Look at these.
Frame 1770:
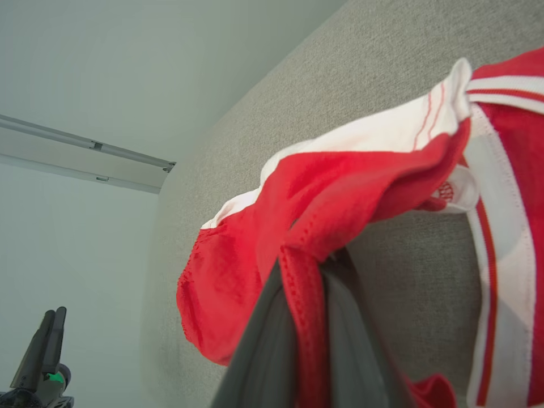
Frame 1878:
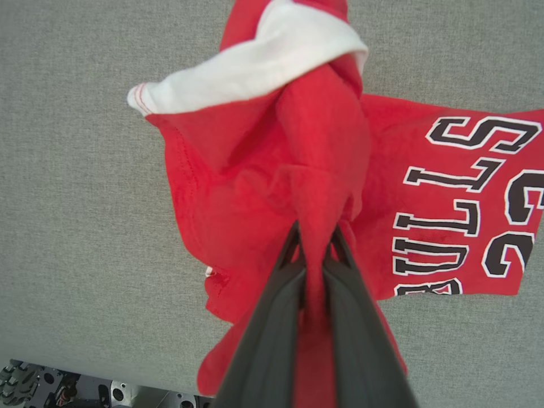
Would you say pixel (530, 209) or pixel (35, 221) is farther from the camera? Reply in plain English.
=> Pixel (35, 221) sits farther back.
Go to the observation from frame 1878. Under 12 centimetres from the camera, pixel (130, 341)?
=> Nope
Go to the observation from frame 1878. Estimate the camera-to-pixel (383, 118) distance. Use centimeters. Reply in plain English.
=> Close to 21.4 centimetres.
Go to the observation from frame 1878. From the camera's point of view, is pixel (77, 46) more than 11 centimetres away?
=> Yep
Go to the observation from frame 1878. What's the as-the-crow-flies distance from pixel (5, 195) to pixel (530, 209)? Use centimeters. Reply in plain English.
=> approx 47.0 centimetres
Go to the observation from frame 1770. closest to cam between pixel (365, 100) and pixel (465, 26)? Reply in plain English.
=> Pixel (465, 26) is closest.
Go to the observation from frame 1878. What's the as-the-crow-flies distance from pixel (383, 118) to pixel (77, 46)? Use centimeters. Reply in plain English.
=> Roughly 25.7 centimetres in a straight line.
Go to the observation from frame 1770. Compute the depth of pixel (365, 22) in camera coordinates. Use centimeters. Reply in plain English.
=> About 18.8 centimetres from the camera.
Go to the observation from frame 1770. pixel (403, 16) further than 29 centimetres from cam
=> Nope
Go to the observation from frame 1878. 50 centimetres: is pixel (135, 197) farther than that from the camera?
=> Nope
